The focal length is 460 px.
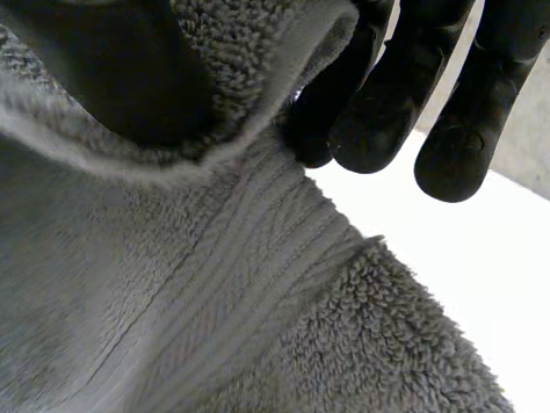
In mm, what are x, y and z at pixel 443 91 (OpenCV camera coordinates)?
(204, -139, 537)

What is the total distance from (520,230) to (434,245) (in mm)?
131

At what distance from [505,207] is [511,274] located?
0.392ft

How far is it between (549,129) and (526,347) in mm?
296

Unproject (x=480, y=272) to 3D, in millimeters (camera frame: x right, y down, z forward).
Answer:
(171, 55, 369)

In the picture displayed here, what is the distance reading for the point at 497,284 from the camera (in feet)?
1.19

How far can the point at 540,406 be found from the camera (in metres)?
0.28

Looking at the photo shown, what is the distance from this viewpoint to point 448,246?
384mm

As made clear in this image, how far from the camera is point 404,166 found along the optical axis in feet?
1.55

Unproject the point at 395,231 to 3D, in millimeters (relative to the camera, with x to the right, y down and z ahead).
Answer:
(101, 21, 378)

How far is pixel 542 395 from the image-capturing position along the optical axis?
28.5 cm

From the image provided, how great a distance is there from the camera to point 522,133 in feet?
1.69

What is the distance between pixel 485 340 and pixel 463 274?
0.06 metres

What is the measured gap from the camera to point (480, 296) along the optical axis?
34.5cm

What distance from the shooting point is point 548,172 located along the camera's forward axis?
0.52 meters

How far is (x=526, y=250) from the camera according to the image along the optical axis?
1.368 feet
